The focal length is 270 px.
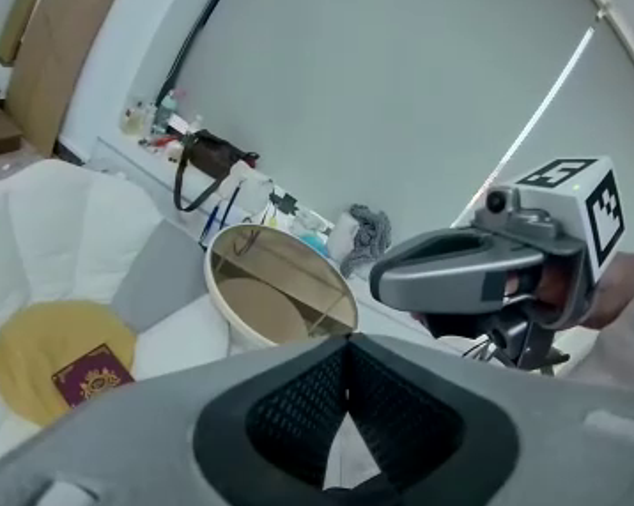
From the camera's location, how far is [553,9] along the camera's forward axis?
2.226 feet

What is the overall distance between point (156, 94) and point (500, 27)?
1.786 meters

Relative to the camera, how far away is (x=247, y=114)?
3.950 feet

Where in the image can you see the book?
[92, 377]

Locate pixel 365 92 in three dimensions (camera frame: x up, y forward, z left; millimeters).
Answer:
(739, 1078, -213)

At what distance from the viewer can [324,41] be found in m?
0.996

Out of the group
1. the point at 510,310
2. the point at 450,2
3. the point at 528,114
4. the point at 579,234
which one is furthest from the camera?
the point at 528,114

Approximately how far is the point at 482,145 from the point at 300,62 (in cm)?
98.9

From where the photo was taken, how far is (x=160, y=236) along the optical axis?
0.811 m

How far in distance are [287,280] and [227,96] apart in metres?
0.948

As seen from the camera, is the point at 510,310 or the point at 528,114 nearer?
the point at 510,310

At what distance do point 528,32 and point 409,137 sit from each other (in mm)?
850

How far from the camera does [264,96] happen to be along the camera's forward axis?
1.152 meters

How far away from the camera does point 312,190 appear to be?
1337 mm

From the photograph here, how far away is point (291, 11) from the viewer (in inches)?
37.32

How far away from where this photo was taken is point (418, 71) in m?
0.991

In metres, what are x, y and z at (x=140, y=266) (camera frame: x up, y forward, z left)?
(-0.055, 0.780, 0.546)

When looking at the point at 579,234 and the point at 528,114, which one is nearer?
the point at 579,234
